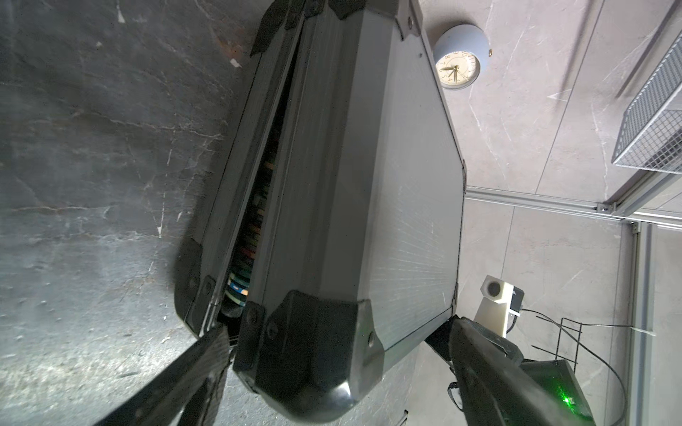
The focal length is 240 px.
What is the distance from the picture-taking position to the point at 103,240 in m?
0.124

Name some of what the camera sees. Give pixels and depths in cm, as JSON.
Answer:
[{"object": "lid", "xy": [331, 165], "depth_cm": 10.1}]

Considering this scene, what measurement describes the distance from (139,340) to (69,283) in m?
0.050

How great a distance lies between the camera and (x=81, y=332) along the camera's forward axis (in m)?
0.123

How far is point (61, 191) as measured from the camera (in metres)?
0.110

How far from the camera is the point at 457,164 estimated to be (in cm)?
31.7

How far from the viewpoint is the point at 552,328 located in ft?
2.170

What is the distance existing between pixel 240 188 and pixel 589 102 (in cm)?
60.2

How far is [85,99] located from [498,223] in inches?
37.92

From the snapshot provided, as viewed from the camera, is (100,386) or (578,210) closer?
(100,386)

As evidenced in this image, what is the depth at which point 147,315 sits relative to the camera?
0.145 m

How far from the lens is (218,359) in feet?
0.280

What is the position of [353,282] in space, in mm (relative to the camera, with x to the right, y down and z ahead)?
(6, 28, 94)

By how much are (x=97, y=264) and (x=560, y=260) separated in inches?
37.98

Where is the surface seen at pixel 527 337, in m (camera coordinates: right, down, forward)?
(0.541, 0.356, 0.685)

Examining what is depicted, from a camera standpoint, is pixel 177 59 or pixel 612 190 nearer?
pixel 177 59

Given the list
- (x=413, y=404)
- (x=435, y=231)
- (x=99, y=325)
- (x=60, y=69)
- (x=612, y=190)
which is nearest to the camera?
(x=60, y=69)

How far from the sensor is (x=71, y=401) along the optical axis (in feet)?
0.406
